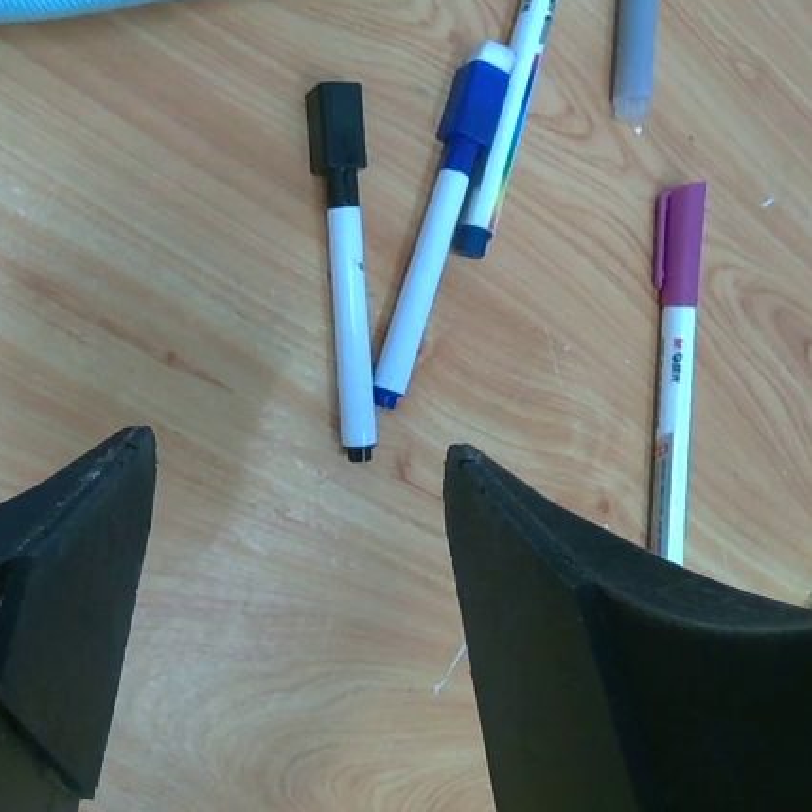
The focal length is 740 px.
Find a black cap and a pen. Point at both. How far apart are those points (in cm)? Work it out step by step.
Black cap: at (334, 103), depth ≈ 19.8 cm
Pen: at (682, 205), depth ≈ 24.4 cm
Offset across the image ≈ 11.9 cm
Depth offset = 24.4 − 19.8 = 4.6 cm
Total distance = √(offset across the image² + depth offset²) = √(11.9² + 4.6²) = 12.8 cm
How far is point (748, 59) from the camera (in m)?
0.263
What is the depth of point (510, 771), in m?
0.102
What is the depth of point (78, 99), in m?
0.187
